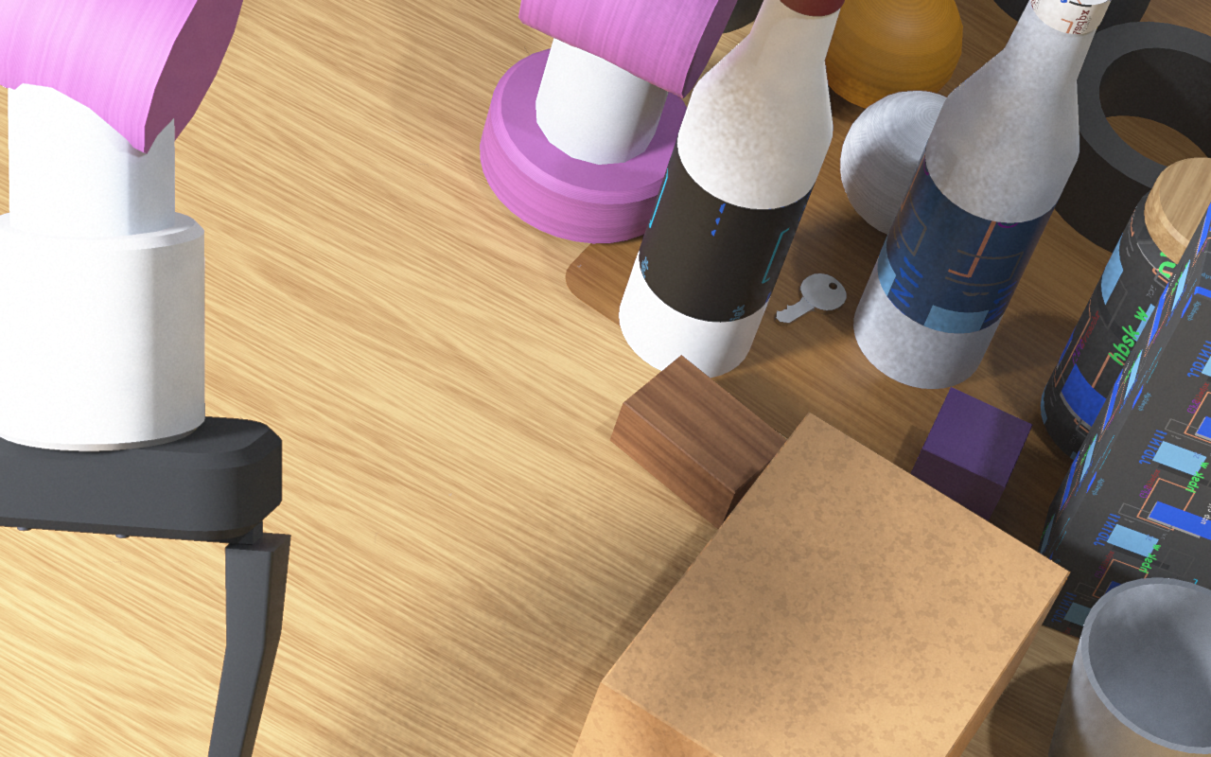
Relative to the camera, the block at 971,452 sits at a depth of 1.47m.
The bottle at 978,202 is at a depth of 1.45m.
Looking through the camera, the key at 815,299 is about 1.56m away.
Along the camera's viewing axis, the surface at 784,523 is 1.38m out.
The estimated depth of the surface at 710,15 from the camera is 1.45m.
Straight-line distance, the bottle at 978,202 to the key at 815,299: 0.13m.
